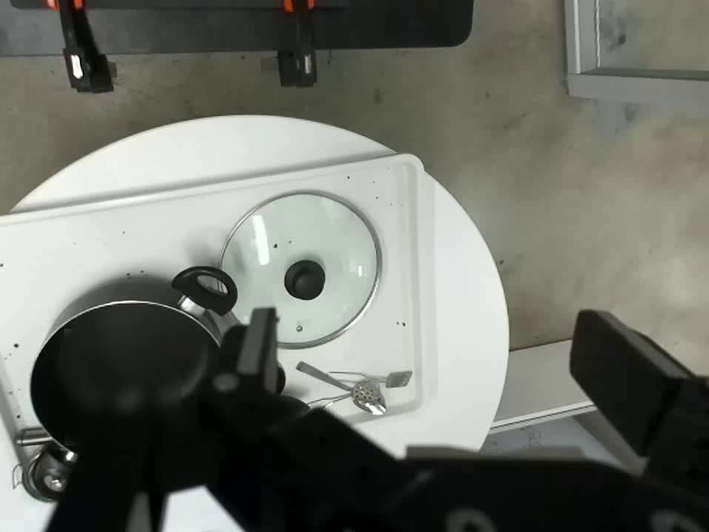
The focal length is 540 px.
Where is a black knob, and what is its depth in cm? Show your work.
Location: (305, 278)
Edges: (284, 280), (324, 280)
Size in the image = 324 - 284 = 40 px
Real size ≈ 5.9 cm
Depth = focal length × real size / size in the image = 540 × 5.9 / 40 = 79.7 cm
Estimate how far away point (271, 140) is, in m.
0.739
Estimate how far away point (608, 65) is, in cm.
156.7
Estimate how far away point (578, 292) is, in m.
1.881
